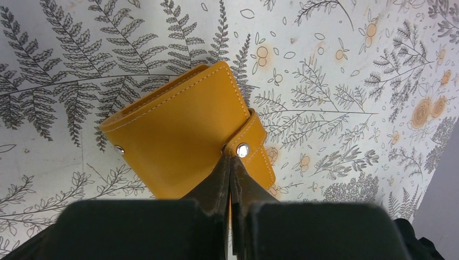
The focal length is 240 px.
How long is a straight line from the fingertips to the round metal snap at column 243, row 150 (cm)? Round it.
1 cm.
